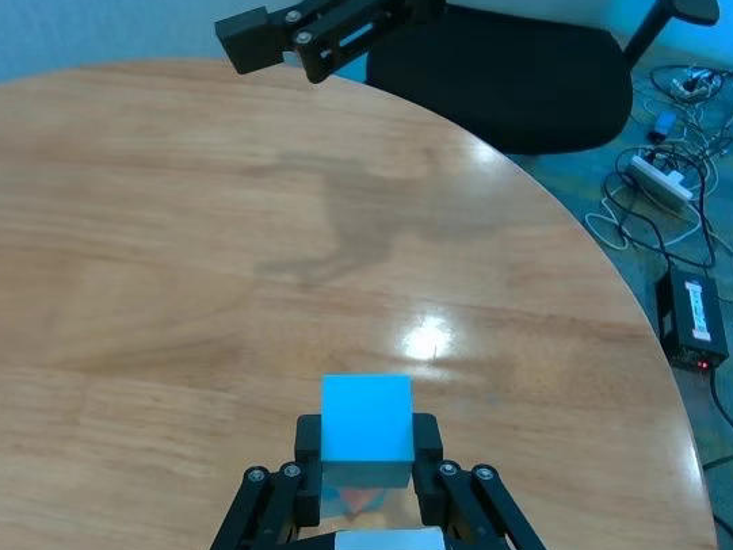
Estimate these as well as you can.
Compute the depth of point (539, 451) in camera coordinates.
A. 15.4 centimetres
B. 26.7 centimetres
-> B. 26.7 centimetres
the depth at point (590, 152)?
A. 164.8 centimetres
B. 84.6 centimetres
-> A. 164.8 centimetres
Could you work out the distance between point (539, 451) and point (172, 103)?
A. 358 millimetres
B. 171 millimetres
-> A. 358 millimetres
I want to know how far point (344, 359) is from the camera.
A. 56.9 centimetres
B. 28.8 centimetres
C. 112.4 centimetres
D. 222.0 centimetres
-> B. 28.8 centimetres
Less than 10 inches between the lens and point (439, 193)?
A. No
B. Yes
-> A. No
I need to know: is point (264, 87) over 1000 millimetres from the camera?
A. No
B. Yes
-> A. No
